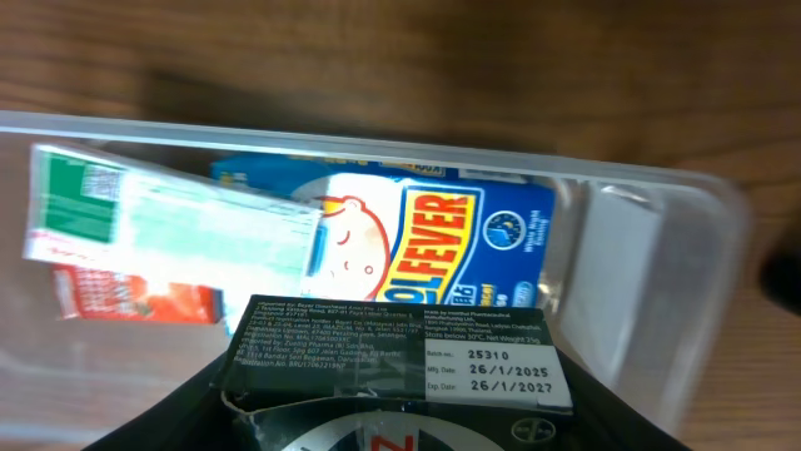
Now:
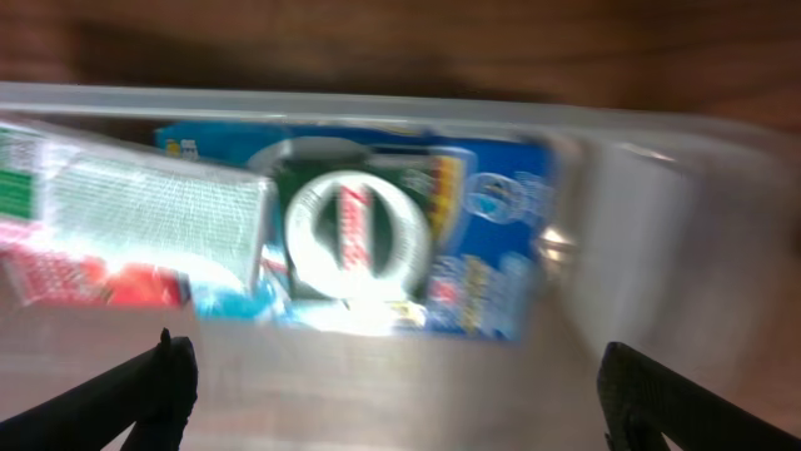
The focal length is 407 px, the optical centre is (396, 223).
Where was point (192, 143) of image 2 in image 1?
[243, 176]
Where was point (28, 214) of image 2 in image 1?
[106, 238]
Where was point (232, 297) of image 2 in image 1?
hidden
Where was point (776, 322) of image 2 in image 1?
[740, 345]
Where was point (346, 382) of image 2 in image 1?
hidden
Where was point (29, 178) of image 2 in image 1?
[109, 206]
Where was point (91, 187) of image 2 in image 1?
[167, 215]
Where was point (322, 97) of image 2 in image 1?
[357, 141]
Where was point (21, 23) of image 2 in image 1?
[98, 69]
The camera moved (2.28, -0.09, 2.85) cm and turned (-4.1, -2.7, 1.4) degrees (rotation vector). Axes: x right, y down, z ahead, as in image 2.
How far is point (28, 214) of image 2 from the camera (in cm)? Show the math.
Same point in image 1: (106, 238)
Lens distortion: small
Corrected for the turn = (106, 238) rotated by (4.1, 2.7, -1.4) degrees = (134, 215)
Shift in x = 134 - 28 = 106 px
Pixels from centre = 134 - 396 = -262 px
Depth = (focal length * move right - pixels from centre * move ahead) / shift = (407 * 2.28 - (-262) * 2.85) / 106 = (927.96 - (-746.7)) / 106 = 1674.66 / 106 = 15.8 cm
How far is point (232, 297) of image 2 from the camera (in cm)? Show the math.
Same point in image 1: hidden, so can't triangulate
Estimated depth ~ 20.7 cm
